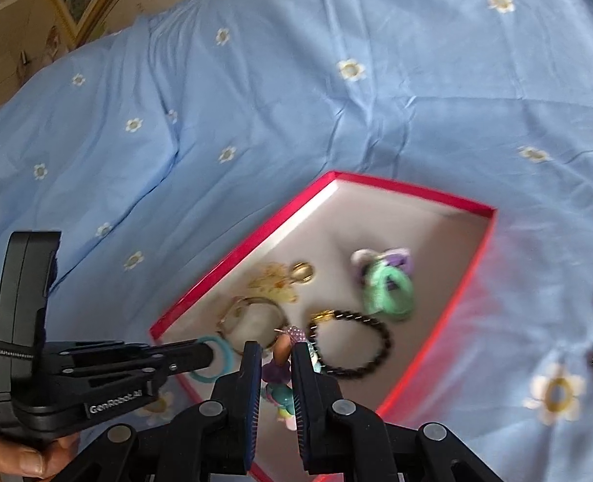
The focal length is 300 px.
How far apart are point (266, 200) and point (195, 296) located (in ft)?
0.678

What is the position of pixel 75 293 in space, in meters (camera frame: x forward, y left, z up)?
(0.475, 0.439, -0.095)

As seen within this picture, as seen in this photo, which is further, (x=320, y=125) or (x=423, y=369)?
(x=320, y=125)

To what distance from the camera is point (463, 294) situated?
0.702 ft

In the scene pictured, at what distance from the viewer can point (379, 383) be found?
0.601ft

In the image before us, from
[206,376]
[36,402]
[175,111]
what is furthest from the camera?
[175,111]

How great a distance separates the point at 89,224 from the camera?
1.959ft

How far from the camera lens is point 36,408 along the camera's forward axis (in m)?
0.080

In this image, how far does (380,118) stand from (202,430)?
1.668 feet

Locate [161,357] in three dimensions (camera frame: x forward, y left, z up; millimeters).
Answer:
(175, 89, -76)

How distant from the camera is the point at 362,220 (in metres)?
0.324

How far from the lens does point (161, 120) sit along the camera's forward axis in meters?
0.753

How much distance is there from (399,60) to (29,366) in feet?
1.936

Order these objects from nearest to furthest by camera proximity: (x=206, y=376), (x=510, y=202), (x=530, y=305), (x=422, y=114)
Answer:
(x=530, y=305)
(x=206, y=376)
(x=510, y=202)
(x=422, y=114)

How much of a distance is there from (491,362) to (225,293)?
254 millimetres

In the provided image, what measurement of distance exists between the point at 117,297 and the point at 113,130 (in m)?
0.562

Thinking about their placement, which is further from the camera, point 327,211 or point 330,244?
point 327,211

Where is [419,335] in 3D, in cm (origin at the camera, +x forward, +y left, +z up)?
(20.0, -9.2, -6.7)

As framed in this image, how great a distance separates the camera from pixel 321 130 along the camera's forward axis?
52.0cm

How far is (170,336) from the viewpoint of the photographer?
10.67 inches

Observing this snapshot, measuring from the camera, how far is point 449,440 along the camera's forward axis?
5.9 centimetres

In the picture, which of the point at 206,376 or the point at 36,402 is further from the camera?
the point at 206,376

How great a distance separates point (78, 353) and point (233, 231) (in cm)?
24.4
